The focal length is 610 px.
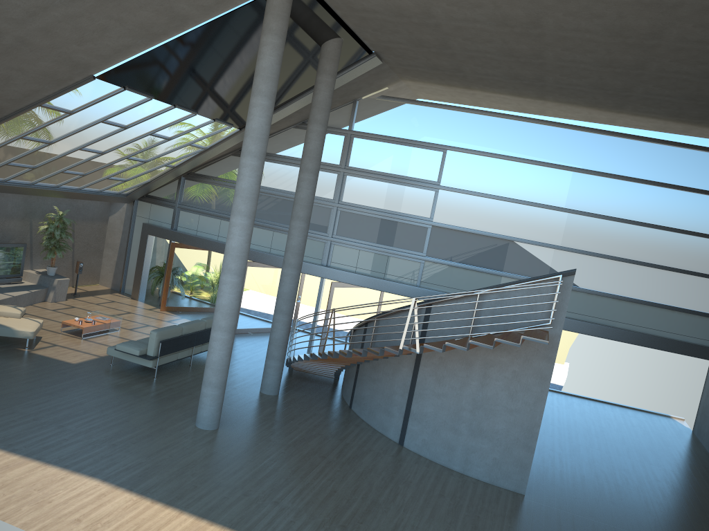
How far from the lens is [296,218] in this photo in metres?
11.7

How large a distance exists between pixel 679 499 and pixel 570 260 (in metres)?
5.76

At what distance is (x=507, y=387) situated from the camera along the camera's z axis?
9660 millimetres

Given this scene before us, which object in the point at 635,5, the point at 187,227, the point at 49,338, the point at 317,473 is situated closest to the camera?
the point at 635,5

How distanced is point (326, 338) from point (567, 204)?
7300 mm

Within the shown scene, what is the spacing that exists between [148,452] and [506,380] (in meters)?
5.46

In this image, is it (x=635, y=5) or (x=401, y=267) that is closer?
(x=635, y=5)

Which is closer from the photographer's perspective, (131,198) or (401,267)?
(401,267)

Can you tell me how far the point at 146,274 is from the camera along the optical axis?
59.2 feet

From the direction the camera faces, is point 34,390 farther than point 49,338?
No

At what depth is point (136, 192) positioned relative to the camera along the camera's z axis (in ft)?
57.4

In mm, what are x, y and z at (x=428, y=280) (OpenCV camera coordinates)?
(1836, 367, 15143)

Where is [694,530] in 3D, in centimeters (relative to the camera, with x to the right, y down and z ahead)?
(528, 412, 952)

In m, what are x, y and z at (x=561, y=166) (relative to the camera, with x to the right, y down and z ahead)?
(4.84, -2.33, 14.38)

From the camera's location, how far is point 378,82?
14.6 m

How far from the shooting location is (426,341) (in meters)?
10.5

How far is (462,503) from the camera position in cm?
894

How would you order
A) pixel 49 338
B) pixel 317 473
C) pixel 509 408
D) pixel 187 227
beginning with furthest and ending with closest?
pixel 187 227 → pixel 49 338 → pixel 509 408 → pixel 317 473

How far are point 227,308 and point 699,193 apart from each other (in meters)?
11.1

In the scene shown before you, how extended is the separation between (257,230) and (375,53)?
597cm

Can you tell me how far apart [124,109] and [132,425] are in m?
6.00

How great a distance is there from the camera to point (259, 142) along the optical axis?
30.8 feet

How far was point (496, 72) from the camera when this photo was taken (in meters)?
12.5
